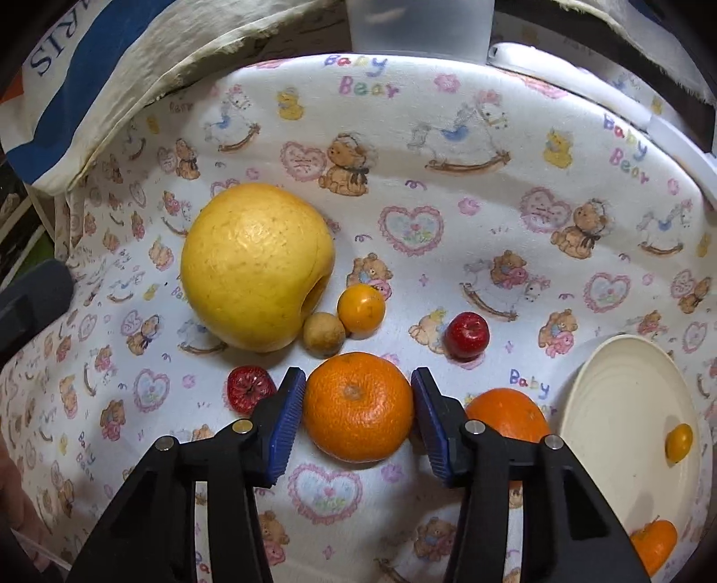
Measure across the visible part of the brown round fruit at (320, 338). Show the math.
True span ~ 2.5 cm
Edges: (313, 354), (333, 314)
Span in the image = sqrt((333 - 313)**2 + (354 - 314)**2) = 45 px
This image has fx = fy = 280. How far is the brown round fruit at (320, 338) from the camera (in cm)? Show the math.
Depth = focal length * true span / span in the image = 280 * 2.5 / 45 = 15.6 cm
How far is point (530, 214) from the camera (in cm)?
11.3
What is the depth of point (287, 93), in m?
0.11
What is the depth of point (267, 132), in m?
0.13
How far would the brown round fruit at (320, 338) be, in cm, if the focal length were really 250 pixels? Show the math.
Depth = focal length * true span / span in the image = 250 * 2.5 / 45 = 13.9 cm
